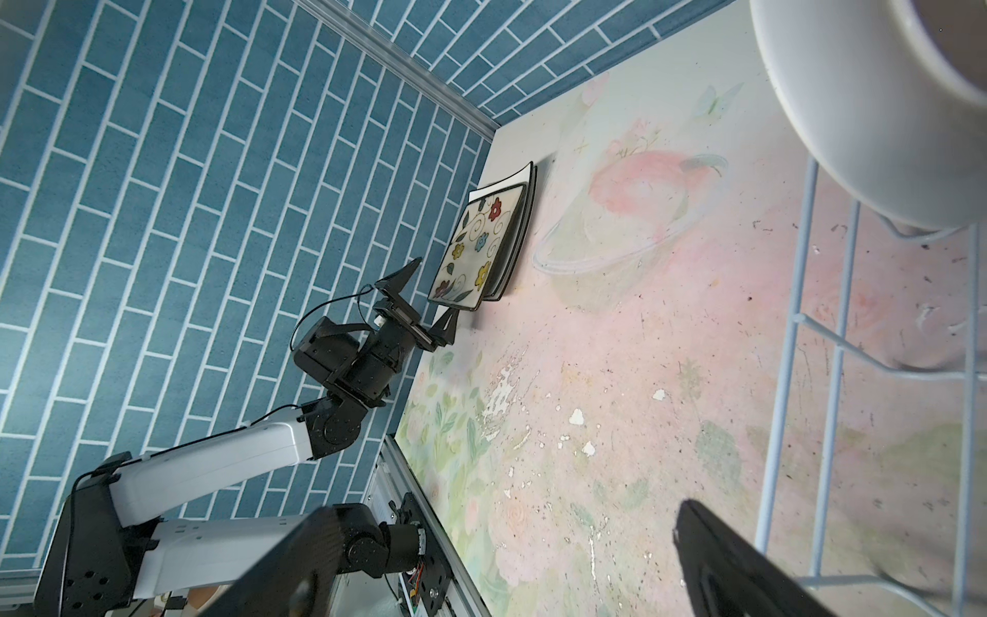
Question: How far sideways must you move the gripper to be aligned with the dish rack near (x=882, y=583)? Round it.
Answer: Right by 21 centimeters.

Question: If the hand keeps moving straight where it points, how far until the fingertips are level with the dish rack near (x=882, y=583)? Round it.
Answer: 5 centimeters.

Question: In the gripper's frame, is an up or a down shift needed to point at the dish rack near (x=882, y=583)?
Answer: Down.

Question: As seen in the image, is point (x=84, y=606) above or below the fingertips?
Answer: Below.

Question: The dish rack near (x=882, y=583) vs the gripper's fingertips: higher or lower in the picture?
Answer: Lower.

